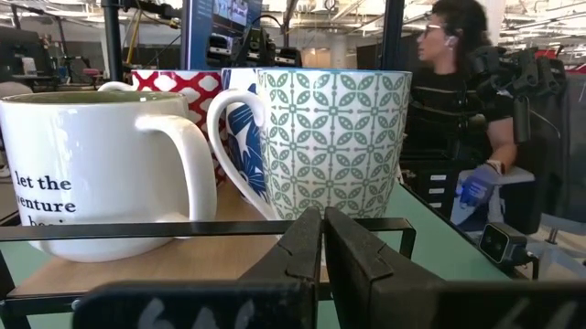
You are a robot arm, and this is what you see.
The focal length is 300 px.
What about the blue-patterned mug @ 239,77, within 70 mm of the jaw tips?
No

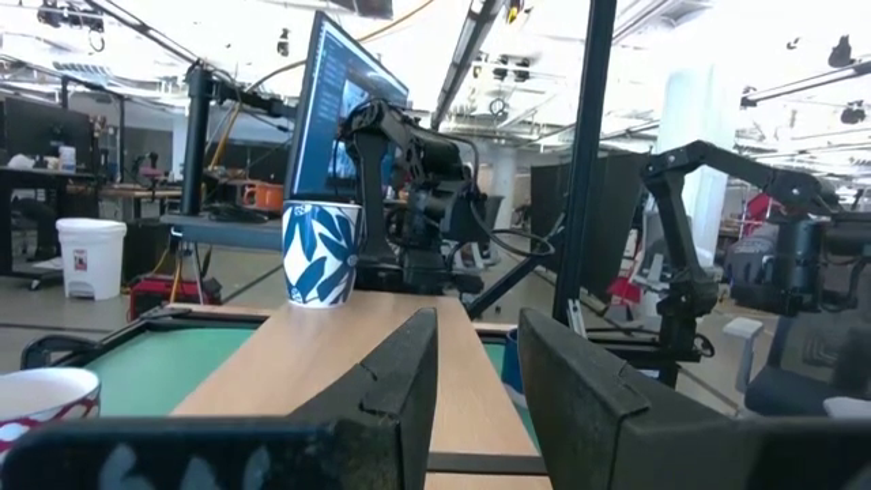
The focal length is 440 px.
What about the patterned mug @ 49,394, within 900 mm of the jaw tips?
Yes

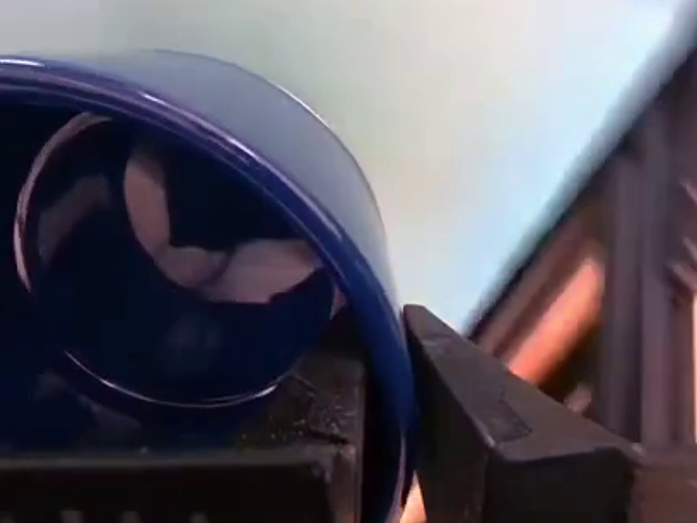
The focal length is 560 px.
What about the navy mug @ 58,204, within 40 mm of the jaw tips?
No

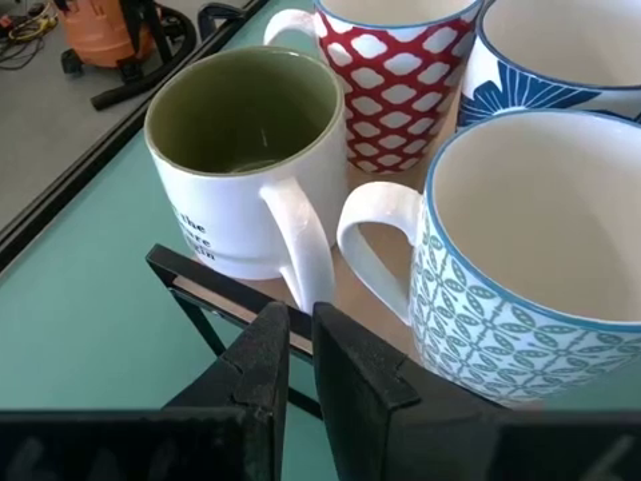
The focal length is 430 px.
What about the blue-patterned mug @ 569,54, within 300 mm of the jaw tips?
Yes

